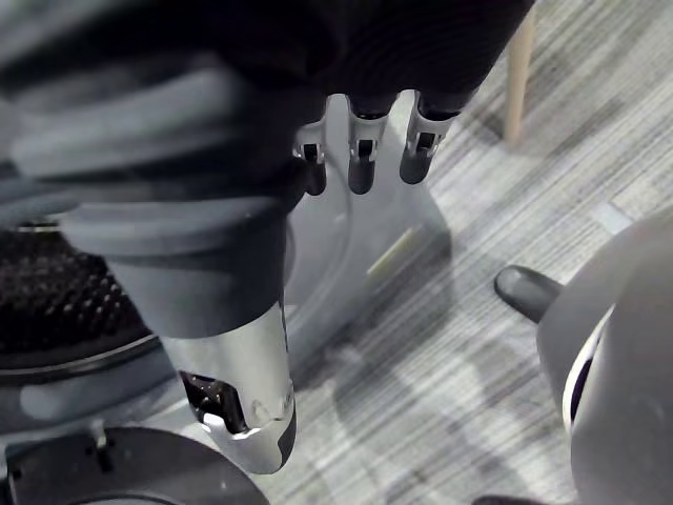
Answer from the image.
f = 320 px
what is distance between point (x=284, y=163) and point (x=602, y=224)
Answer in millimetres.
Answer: 583 mm
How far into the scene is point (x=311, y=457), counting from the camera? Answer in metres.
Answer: 0.627 m
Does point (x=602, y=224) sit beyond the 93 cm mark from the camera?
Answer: no
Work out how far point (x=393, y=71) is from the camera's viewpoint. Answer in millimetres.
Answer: 62 mm
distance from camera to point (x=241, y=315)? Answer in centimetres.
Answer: 6.3 cm
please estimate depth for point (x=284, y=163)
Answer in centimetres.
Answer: 5.6 cm
